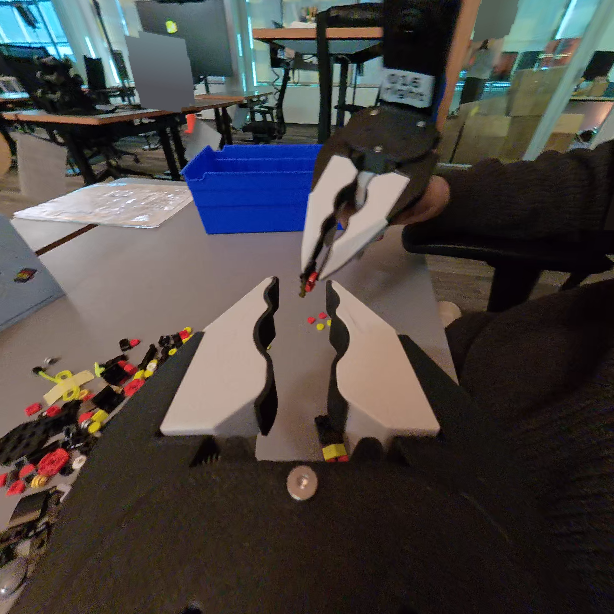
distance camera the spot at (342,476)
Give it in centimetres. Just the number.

5.1

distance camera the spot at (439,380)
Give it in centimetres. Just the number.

7.7

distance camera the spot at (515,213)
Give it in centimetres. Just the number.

31.0

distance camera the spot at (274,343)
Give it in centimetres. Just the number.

27.0

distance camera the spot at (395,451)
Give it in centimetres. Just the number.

6.3

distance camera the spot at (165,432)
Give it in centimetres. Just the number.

6.3

